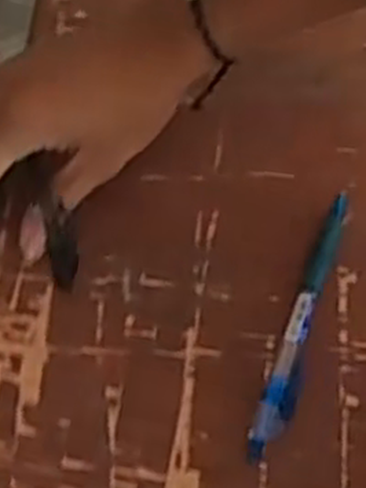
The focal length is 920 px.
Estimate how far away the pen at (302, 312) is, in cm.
43.4
